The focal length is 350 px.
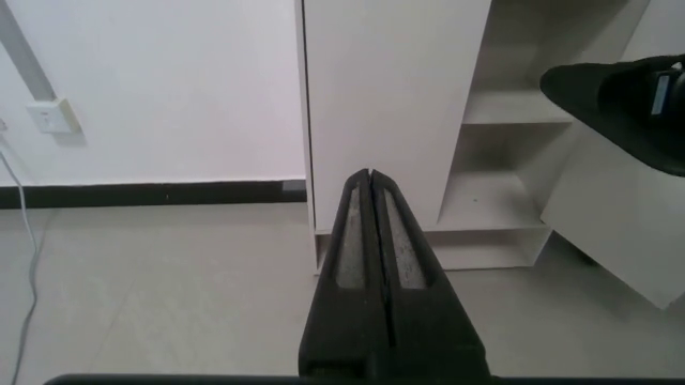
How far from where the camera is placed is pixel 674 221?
1.404 feet

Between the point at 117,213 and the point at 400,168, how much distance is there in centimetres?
66.1

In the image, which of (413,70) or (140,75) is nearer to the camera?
(413,70)

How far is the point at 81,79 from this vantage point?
2.124 ft

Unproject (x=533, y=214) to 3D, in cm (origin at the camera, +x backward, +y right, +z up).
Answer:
(-64.9, 36.1, -3.2)

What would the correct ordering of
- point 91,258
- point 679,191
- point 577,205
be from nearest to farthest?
point 679,191, point 577,205, point 91,258

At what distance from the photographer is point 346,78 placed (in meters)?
0.437

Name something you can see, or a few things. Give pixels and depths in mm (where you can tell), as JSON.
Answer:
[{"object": "cabinet", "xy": [396, 108], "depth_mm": 467}, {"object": "black slippers", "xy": [632, 96]}]

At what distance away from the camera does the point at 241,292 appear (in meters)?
0.658

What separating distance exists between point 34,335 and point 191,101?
49.4cm

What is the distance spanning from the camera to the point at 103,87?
0.657 m

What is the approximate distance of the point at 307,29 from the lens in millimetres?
398

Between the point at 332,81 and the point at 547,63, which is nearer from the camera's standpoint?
the point at 332,81

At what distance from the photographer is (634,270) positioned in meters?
0.486

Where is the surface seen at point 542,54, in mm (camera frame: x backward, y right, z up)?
(-630, 368, 262)

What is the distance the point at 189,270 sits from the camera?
0.691 meters

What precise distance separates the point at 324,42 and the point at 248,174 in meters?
0.443

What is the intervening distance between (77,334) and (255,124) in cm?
49.1
